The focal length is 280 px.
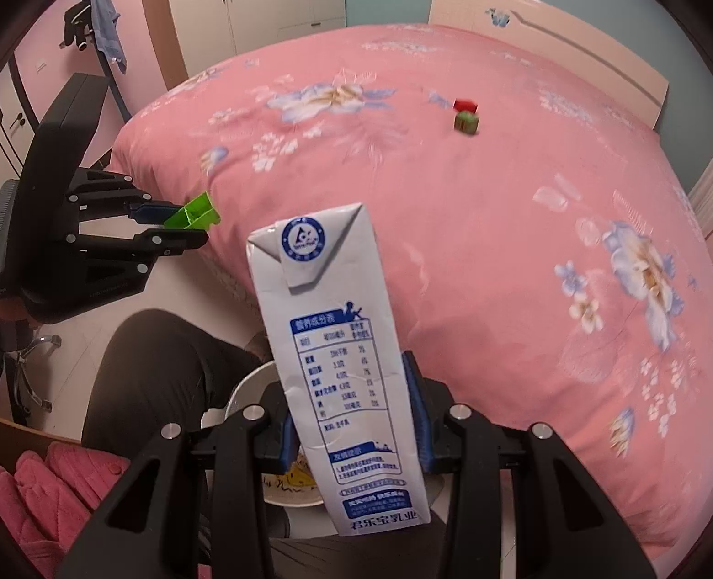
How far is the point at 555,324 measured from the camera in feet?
0.675

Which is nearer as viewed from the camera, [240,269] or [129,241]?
[129,241]

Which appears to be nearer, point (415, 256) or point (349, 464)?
point (349, 464)

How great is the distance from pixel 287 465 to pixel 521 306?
0.225 metres

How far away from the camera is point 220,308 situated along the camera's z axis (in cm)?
82.7

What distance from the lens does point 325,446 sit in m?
0.076

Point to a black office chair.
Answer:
(48, 175)

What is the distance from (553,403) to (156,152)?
2.174 feet

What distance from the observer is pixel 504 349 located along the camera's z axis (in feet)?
0.679

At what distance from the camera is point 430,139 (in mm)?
344

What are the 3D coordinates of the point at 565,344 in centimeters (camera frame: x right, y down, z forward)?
(18.7, 4.8, 19.7)

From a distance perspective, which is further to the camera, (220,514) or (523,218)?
(523,218)

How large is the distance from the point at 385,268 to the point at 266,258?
0.175 m

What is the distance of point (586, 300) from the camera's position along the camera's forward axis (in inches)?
8.42

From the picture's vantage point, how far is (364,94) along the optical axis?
0.422 metres

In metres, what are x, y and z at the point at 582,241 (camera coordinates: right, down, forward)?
(0.270, -0.059, 0.253)

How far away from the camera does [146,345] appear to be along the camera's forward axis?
29.3 centimetres

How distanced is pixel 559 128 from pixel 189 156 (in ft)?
2.410
